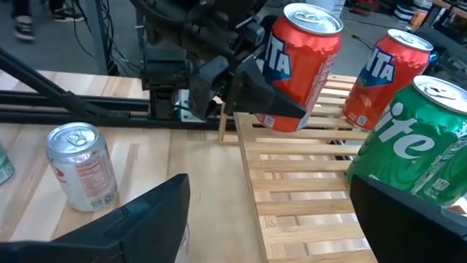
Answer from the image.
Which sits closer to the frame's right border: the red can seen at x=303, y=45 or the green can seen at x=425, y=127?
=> the green can
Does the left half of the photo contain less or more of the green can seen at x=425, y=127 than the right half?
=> less
